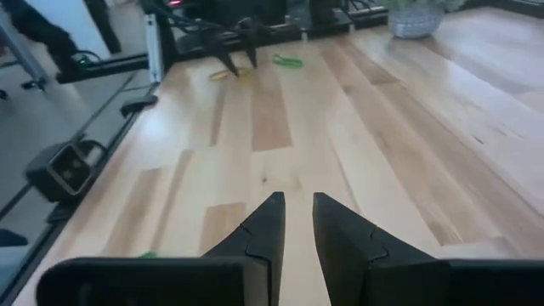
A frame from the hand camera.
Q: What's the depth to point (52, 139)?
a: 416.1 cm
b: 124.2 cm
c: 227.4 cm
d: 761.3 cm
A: c
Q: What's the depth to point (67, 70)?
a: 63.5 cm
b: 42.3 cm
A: a
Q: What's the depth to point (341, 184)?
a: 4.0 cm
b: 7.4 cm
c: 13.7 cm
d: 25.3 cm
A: d
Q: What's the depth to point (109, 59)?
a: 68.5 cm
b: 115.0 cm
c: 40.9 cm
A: a
